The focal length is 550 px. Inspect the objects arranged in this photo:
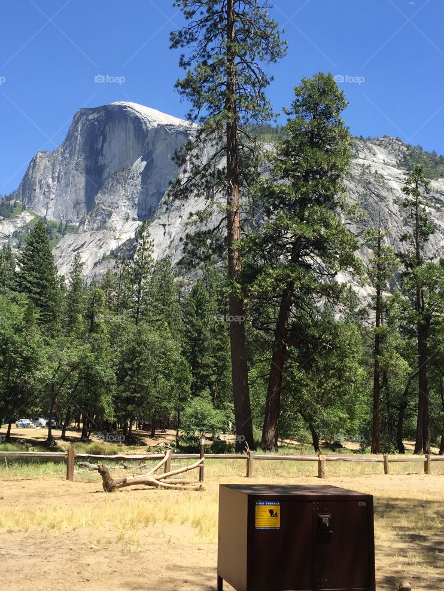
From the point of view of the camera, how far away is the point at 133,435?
55988mm

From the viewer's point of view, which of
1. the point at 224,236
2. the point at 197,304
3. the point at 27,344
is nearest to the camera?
the point at 224,236

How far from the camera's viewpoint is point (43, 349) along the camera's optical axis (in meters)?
36.7

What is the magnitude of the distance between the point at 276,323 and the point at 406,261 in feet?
41.9

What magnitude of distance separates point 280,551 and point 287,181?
73.6ft

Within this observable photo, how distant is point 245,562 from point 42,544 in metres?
4.73

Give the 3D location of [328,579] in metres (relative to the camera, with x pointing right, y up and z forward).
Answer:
(1.08, -2.89, 5.65)

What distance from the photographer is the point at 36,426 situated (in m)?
67.0

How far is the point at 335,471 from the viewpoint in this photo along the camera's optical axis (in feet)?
65.9

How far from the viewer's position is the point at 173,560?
818 cm

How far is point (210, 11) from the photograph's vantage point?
2524 centimetres

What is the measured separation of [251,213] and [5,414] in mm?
29700

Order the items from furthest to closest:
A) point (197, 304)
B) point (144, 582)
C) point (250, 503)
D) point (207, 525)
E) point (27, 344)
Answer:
point (197, 304), point (27, 344), point (207, 525), point (144, 582), point (250, 503)

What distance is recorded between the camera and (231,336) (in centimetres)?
2414

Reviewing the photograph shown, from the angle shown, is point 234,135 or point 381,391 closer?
point 234,135

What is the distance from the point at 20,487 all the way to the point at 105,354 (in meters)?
31.9

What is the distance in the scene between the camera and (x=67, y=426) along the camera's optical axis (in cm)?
5971

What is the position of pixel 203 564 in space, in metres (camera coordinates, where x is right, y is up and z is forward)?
(-0.26, -3.89, 8.03)

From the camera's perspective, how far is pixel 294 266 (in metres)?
23.0

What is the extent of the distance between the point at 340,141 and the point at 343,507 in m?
21.7

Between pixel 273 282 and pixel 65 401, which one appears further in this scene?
pixel 65 401

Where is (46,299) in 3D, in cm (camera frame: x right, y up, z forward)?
(-2291, -45, 7179)

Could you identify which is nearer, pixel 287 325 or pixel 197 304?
pixel 287 325
